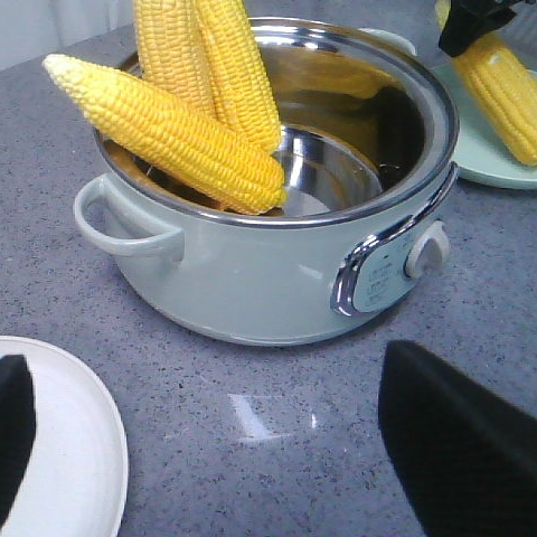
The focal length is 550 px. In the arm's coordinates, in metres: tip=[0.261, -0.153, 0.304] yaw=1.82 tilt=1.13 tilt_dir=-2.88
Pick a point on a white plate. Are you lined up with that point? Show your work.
White plate: at (73, 489)
Going straight down, the gripper lands: below the image
Offset right in the image ≈ -0.079 m
Offset up in the image ≈ 0.057 m
Image right, in the arm's axes = (cos(yaw), sin(yaw)) = (cos(1.82), sin(1.82)) = (-0.247, 0.969)
Image up, in the arm's axes = (-sin(yaw), cos(yaw)) = (-0.969, -0.247)
Move = offset right * image right + offset up * image up = -0.079 * (-0.247, 0.969) + 0.057 * (-0.969, -0.247) = (-0.036, -0.091) m
Goal = tip + move = (0.261, -0.153) + (-0.036, -0.091) = (0.225, -0.244) m
Length of the move = sqrt((-0.036)^2 + (-0.091)^2) = 0.098 m
Lined up (within 0.02 m)? 0.098 >= 0.02, so no
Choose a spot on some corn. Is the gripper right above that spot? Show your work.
Corn: at (147, 120)
Going straight down, the gripper lands: below the image
Offset right in the image ≈ -0.034 m
Offset up in the image ≈ 0.221 m
Image right, in the arm's axes = (cos(yaw), sin(yaw)) = (cos(1.82), sin(1.82)) = (-0.247, 0.969)
Image up, in the arm's axes = (-sin(yaw), cos(yaw)) = (-0.969, -0.247)
Move = offset right * image right + offset up * image up = -0.034 * (-0.247, 0.969) + 0.221 * (-0.969, -0.247) = (-0.206, -0.088) m
Goal = tip + move = (0.261, -0.153) + (-0.206, -0.088) = (0.055, -0.241) m
Length of the move = sqrt((-0.206)^2 + (-0.088)^2) = 0.224 m
Lined up (within 0.02 m)? 0.224 >= 0.02, so no
